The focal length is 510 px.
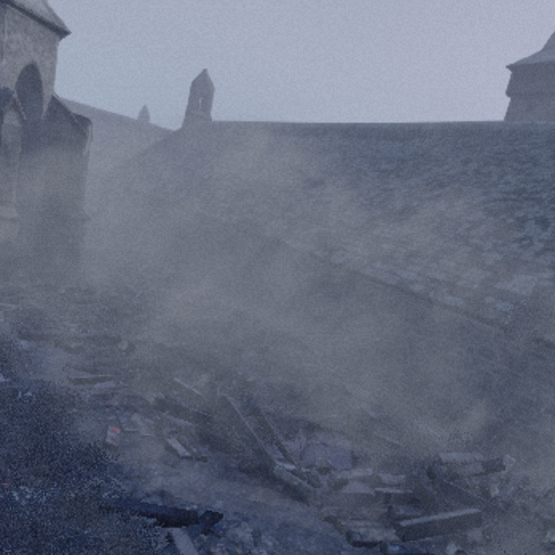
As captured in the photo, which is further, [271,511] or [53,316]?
[53,316]

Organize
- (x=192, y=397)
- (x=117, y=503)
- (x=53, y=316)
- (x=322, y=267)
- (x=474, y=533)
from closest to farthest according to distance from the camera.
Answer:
(x=117, y=503), (x=474, y=533), (x=192, y=397), (x=53, y=316), (x=322, y=267)

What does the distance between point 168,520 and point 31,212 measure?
13.3m

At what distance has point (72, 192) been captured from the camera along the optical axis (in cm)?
1760

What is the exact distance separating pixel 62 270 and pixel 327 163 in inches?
512

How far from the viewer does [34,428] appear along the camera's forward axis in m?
7.59

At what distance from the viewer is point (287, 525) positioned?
22.3ft

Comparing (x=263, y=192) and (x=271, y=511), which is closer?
(x=271, y=511)

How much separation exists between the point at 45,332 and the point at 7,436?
5216mm

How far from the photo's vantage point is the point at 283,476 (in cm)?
783

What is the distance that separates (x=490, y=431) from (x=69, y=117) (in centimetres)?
1537

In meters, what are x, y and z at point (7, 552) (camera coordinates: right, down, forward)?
(-2.73, 2.80, 5.05)

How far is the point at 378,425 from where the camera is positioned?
1031cm

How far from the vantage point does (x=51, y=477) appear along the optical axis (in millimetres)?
6697

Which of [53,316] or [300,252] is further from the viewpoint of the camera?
[300,252]

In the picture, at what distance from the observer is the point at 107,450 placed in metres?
8.00

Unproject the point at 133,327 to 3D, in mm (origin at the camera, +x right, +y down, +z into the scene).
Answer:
(-3686, 1386, 13434)

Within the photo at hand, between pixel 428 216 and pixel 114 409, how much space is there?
11.6m

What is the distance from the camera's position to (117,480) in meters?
7.08

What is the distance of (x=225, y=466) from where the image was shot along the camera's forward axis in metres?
8.22

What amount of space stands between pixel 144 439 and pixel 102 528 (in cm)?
273

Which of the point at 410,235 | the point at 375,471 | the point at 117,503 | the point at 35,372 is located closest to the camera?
the point at 117,503

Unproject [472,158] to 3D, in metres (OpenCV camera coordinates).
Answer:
(7.09, -4.16, 18.67)
